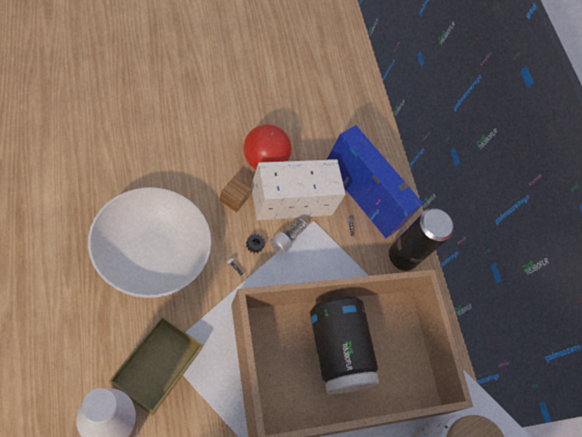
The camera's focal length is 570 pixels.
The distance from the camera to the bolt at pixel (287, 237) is 0.87 m.
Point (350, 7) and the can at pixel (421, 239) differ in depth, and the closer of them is the can at pixel (421, 239).
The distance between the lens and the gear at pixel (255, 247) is 0.87 m.
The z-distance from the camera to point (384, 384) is 0.83 m.
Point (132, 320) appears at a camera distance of 0.80 m.
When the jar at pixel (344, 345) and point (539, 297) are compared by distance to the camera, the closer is the jar at pixel (344, 345).
